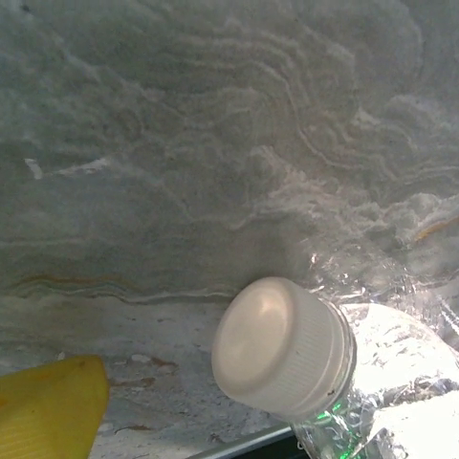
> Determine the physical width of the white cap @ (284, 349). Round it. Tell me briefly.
A gripper closing on the white cap @ (284, 349) needs an opening of about 4 cm.
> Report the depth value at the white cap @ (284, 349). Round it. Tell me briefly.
The estimated depth of the white cap @ (284, 349) from the camera is 9 cm.
